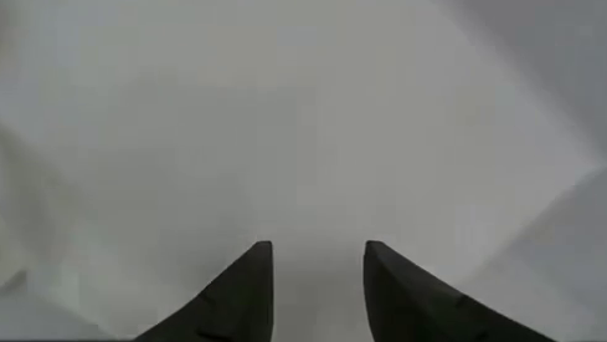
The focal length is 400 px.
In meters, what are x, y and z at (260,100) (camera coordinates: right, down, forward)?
(-0.015, -0.023, 0.135)

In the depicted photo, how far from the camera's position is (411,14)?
14.9cm

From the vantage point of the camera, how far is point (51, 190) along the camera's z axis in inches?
4.68

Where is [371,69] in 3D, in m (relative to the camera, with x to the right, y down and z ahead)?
(0.023, -0.035, 0.144)

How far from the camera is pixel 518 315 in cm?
14.6

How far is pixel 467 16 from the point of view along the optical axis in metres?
0.154

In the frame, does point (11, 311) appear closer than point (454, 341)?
No

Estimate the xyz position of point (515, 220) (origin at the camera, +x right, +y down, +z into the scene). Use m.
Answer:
(0.077, 0.018, 0.150)

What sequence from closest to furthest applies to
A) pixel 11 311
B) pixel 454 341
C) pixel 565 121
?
pixel 454 341
pixel 11 311
pixel 565 121

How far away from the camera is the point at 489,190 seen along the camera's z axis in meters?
0.149

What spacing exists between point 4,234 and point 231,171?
71mm

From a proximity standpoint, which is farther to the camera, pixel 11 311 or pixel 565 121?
pixel 565 121

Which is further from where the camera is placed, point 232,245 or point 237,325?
point 232,245

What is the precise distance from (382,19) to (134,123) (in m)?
0.093

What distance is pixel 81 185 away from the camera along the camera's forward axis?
0.121 m

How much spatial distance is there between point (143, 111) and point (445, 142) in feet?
0.340

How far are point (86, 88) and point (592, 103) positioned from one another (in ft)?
0.598

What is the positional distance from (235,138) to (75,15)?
0.064 meters

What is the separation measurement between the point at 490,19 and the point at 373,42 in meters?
0.047

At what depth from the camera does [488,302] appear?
0.145 m

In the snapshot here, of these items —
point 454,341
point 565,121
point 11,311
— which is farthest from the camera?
point 565,121

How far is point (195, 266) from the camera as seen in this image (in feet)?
0.412

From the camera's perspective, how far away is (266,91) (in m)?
0.136
